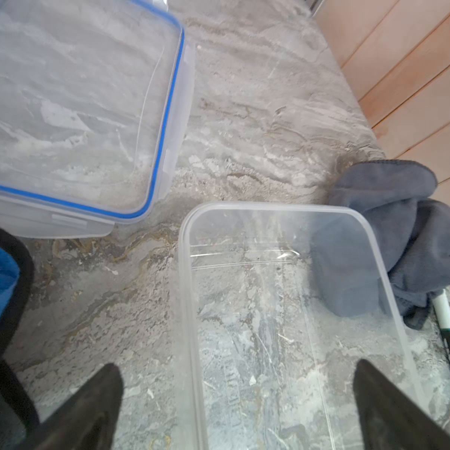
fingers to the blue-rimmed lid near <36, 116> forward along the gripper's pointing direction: 14.2 cm.
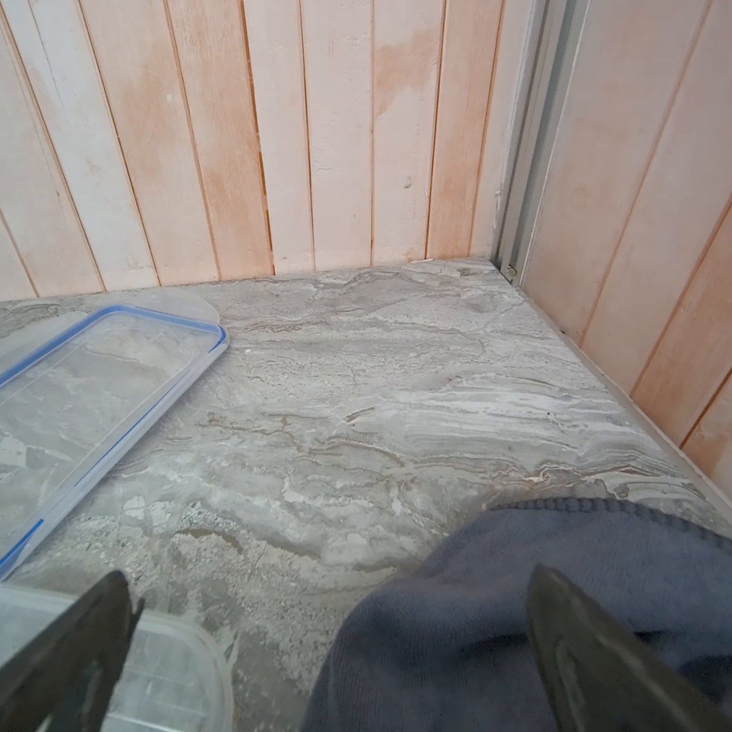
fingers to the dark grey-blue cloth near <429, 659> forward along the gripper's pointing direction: 1.8 cm.
